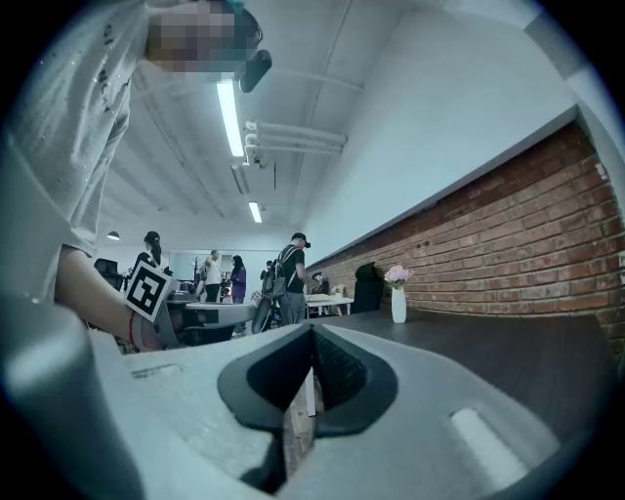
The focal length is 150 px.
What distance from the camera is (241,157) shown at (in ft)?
7.31

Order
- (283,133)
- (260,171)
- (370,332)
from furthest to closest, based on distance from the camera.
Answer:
1. (260,171)
2. (283,133)
3. (370,332)

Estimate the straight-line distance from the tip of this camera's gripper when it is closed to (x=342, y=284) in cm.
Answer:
232.0

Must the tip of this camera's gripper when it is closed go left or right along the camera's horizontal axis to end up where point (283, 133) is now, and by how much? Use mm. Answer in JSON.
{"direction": "left", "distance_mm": 439}

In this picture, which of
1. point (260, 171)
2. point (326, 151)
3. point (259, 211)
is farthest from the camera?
point (259, 211)

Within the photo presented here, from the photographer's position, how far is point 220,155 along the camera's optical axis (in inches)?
94.14

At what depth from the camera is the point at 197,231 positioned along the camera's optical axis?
462.0 cm

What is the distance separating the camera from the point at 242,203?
13.893 feet

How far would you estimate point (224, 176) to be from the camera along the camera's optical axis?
3019mm

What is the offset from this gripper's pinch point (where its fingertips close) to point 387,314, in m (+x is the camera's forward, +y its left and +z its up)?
(0.797, -0.508, -0.402)

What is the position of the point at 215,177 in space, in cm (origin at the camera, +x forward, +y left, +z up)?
(300.6, 244.1, 177.0)

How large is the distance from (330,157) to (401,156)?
191.6cm

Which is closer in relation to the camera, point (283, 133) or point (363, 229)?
point (363, 229)

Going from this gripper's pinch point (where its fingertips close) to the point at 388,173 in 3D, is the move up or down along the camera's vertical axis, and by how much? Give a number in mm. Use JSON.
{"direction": "up", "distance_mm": 691}

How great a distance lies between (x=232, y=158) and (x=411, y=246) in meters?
3.05

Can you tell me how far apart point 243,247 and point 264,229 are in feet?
3.24

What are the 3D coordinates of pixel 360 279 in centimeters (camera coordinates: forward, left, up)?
(158.5, -51.9, -34.5)

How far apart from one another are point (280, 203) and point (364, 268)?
357.4cm

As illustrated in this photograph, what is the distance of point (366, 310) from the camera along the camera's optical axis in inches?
51.86

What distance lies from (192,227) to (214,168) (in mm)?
3143

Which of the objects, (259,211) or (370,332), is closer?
(370,332)

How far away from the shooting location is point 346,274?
2.24 meters

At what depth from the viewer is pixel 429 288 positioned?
856 mm

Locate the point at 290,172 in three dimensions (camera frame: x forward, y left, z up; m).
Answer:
(3.034, 0.534, 1.711)

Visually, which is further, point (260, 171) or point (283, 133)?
point (260, 171)

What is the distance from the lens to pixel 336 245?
2247 millimetres

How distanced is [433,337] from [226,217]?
20.012 ft
